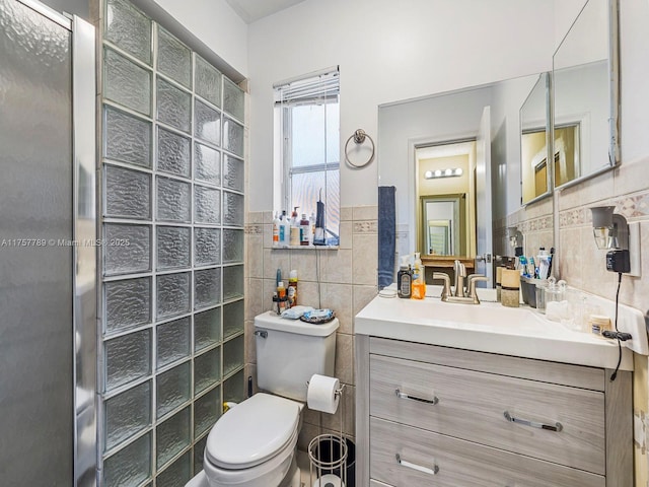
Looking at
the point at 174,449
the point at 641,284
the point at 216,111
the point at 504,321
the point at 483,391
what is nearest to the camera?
the point at 641,284

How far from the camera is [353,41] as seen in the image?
4.84 feet

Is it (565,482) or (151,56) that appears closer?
(565,482)

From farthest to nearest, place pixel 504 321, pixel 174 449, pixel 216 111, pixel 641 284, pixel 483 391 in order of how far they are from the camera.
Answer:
pixel 216 111
pixel 174 449
pixel 504 321
pixel 483 391
pixel 641 284

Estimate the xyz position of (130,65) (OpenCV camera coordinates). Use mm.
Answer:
(-771, -706, 1092)

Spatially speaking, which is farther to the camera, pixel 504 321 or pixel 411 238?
pixel 411 238

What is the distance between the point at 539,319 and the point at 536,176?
602 mm

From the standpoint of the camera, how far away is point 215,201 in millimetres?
1519

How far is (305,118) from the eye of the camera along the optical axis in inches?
66.4

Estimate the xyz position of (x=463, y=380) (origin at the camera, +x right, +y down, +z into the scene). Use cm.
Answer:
(41, 41, 81)

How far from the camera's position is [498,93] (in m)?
1.23

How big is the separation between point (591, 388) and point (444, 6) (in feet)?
5.25

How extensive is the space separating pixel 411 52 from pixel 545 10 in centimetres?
54

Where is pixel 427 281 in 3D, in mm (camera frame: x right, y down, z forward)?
(505, 187, 1351)

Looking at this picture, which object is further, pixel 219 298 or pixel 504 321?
pixel 219 298

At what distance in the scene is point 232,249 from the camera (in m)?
1.66

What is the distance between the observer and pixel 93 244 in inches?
39.1

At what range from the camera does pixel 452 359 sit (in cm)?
83

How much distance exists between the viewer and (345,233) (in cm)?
151

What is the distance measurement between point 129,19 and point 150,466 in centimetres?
181

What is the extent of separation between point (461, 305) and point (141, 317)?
1.35 metres

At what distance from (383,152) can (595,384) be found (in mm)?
1164

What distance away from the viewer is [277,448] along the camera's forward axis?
103cm
